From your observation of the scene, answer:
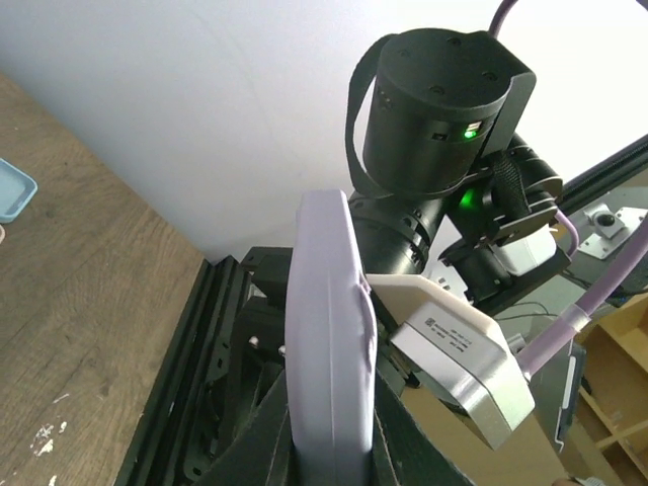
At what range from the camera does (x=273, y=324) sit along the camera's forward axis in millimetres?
183

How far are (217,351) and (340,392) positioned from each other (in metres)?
0.51

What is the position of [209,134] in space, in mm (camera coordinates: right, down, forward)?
(-189, -179, 629)

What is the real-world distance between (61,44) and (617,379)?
3425 mm

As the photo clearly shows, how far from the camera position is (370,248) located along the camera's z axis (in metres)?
0.20

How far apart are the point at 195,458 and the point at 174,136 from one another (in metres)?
0.46

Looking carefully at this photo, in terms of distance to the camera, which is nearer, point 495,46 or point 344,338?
point 344,338

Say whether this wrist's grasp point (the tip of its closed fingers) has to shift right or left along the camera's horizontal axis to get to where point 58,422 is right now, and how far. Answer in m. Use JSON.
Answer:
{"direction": "left", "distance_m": 0.224}

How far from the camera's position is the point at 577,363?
0.60 m

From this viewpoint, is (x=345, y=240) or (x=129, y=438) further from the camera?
(x=129, y=438)

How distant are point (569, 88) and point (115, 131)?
71.5cm

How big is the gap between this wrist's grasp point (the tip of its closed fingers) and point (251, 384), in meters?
0.10

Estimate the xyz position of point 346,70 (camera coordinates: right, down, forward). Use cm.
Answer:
(2.8, -26.9, 60.3)

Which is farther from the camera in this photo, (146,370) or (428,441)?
(146,370)

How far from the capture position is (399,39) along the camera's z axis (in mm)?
183

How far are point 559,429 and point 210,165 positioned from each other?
2.276 feet

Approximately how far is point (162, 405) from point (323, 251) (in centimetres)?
42.9

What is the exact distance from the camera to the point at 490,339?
13.4 cm

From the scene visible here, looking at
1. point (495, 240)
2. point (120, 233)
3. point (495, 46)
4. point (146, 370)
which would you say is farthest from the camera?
point (120, 233)

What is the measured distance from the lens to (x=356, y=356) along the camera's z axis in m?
0.06

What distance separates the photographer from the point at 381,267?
0.20m

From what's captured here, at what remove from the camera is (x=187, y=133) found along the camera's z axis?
625 millimetres

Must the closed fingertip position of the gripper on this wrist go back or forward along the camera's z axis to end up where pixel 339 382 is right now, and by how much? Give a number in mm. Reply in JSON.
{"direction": "back", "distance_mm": 32}

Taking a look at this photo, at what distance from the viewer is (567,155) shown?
0.67 m

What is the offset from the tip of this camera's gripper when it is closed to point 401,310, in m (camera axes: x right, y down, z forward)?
(0.030, -0.008, 0.068)

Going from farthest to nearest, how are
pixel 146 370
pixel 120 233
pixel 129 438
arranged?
pixel 120 233, pixel 146 370, pixel 129 438

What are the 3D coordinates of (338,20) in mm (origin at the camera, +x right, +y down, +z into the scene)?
(15, -326, 569)
